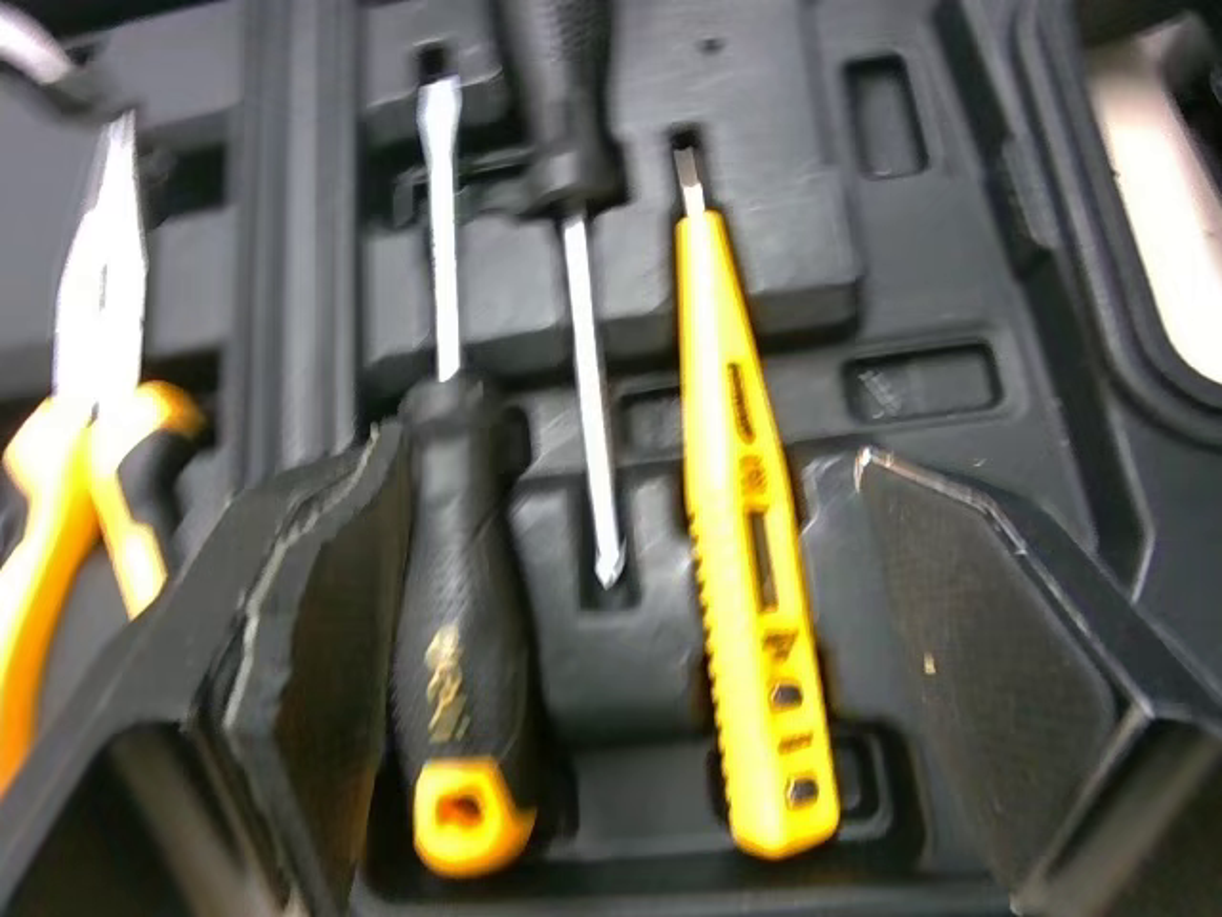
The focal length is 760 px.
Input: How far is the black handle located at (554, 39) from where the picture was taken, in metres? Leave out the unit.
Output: 0.155
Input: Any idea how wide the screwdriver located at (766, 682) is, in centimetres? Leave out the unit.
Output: 1.8
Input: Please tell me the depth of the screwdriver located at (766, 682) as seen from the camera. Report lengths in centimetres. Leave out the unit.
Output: 12.2
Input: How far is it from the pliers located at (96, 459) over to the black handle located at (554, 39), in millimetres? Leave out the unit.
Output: 127
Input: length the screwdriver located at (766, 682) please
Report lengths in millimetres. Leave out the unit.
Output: 132
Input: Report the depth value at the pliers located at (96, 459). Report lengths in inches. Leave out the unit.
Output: 5.9
